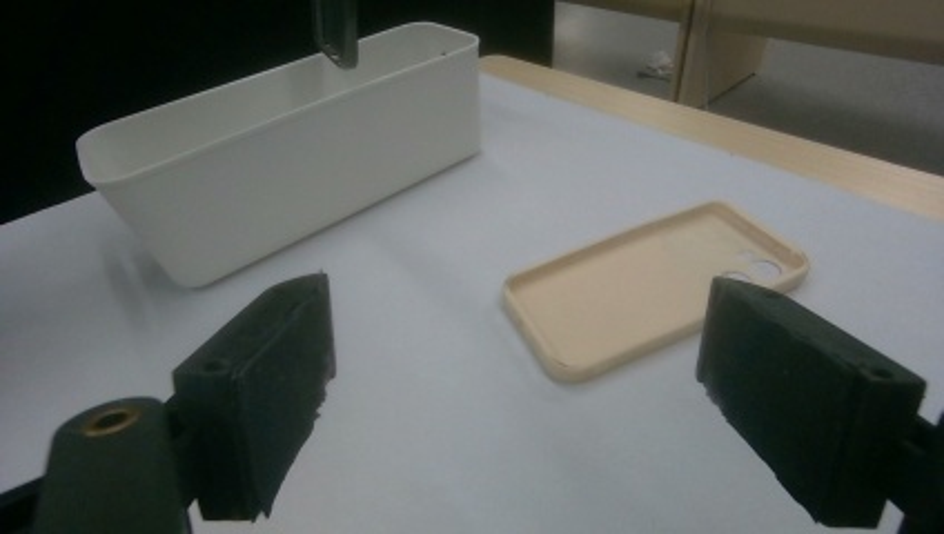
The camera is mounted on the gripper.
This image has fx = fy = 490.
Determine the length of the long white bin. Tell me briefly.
25.9 cm.
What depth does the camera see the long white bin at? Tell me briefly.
Roughly 29.9 cm from the viewpoint.
